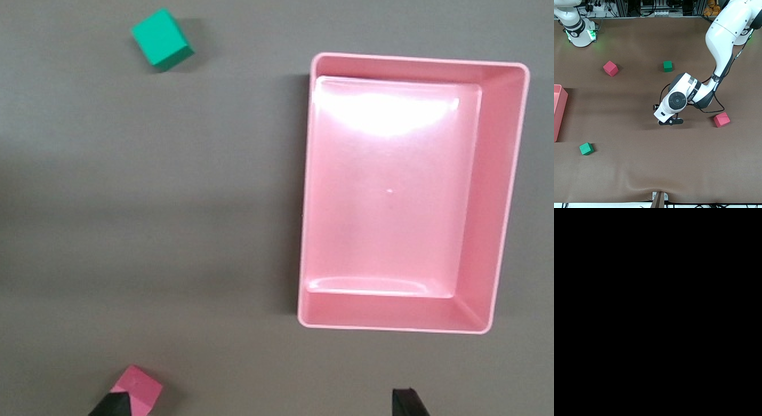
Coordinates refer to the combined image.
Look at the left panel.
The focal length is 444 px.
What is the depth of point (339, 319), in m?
0.57
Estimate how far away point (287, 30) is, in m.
0.56
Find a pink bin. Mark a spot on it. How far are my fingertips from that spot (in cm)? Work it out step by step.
Where the fingertips would meet: pixel (262, 396), depth: about 16.4 cm
Pink bin: pixel (500, 205), depth: about 52.9 cm
Forward = object depth - fingertip depth = 52.9 - 16.4 = 36.5 cm
Right of the fingertips: about 26.2 cm
Down from the fingertips: about -9.6 cm
Distance = sqrt(forward^2 + right^2 + down^2) = sqrt(36.5^2 + 26.2^2 + (-9.6)^2) = 45.9 cm
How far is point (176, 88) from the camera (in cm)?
57.9
